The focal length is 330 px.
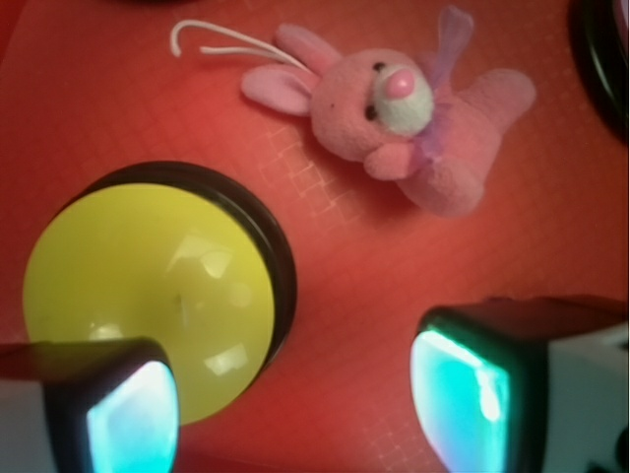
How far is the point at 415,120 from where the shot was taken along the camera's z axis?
85 mm

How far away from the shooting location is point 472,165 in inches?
3.54

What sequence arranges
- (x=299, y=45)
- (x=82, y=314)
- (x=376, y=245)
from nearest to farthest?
1. (x=82, y=314)
2. (x=299, y=45)
3. (x=376, y=245)

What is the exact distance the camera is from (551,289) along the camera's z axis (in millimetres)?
133

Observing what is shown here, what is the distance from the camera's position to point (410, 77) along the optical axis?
0.080 metres

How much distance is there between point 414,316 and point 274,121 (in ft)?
0.300

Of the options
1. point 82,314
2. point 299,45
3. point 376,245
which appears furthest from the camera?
point 376,245

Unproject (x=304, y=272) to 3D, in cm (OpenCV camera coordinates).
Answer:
(0.2, 1.2, 12.1)

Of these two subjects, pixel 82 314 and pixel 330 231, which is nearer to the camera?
pixel 82 314

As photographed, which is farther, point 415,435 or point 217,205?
point 415,435

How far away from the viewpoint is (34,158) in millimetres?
108

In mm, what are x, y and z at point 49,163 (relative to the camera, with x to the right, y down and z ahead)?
(-89, -28, 109)

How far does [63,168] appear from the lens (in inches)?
4.32

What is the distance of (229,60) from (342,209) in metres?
0.066

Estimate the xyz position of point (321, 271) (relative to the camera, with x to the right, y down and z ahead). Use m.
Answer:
(0.008, 0.011, 0.121)

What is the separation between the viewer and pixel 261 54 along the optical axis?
0.104 metres

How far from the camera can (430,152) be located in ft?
0.285

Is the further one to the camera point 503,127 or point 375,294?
point 375,294

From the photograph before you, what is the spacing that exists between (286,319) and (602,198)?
0.149 m

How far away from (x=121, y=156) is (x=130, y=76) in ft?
0.092

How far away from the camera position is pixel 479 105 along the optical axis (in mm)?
93

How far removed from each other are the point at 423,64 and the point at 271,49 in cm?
4.7

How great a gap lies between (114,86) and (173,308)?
8.3 cm
